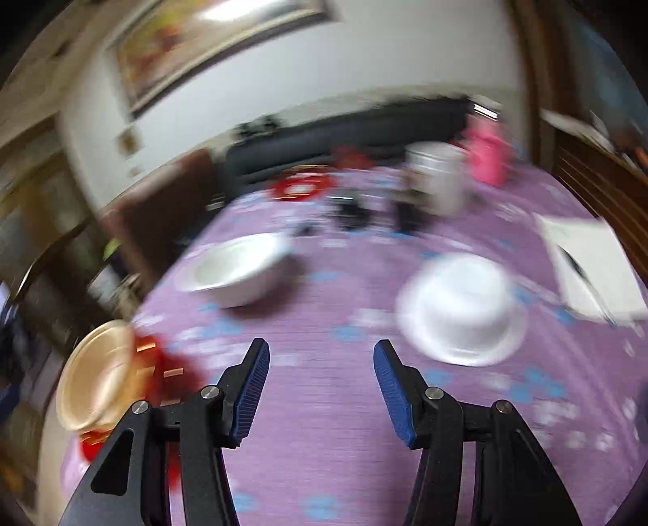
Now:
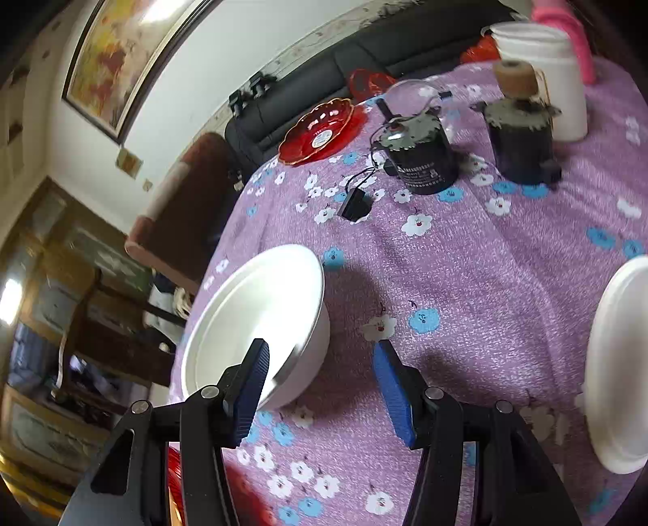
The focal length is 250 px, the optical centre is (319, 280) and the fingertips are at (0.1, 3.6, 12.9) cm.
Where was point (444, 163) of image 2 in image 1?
[362, 216]
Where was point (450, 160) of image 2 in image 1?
[366, 216]
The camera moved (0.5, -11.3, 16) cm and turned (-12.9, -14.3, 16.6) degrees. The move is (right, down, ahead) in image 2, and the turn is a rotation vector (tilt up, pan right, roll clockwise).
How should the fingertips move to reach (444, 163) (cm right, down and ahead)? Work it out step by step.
Match in image 1: (362, 216)
Lens distortion: too large to triangulate
Depth ≈ 17.0 cm
Right of the camera ≈ 10.3 cm
Down from the camera ≈ -9.6 cm
Offset = (right, down, depth) - fingertips = (10.3, -9.6, 17.0) - (0.1, 3.6, 12.9) = (10.2, -13.2, 4.1) cm
Would closing now pinch that exact spot? no
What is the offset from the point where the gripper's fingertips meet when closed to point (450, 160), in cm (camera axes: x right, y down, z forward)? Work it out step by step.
Match in image 1: (366, 216)
Lens distortion: too large to triangulate
Depth ≈ 17.2 cm
Right of the camera ≈ 11.1 cm
Down from the camera ≈ -10.1 cm
Offset = (right, down, depth) - fingertips = (11.1, -10.1, 17.2) - (0.1, 3.6, 12.9) = (11.0, -13.7, 4.3) cm
Would closing now pinch that exact spot? no
